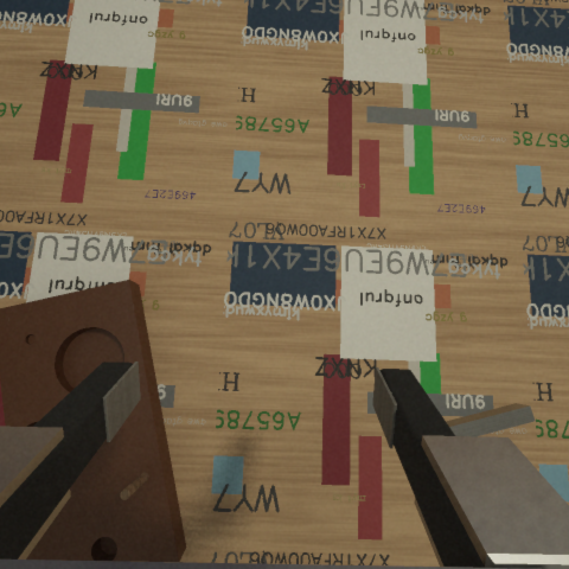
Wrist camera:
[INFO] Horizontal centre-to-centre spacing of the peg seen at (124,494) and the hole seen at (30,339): 13 cm
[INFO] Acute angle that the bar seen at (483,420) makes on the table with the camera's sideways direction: 13°
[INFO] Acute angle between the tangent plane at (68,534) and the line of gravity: 90°
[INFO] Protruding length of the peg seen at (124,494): 4 cm
